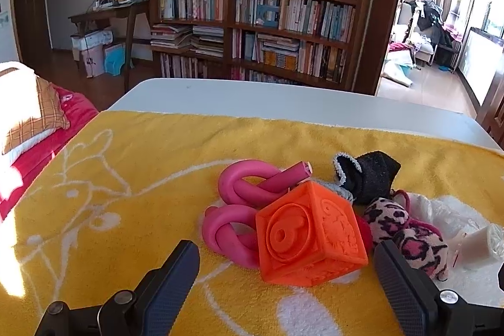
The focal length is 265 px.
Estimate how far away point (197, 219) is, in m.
0.229
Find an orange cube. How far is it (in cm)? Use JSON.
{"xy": [311, 234], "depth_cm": 15.1}
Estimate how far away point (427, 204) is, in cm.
21.8
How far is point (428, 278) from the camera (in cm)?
8.4
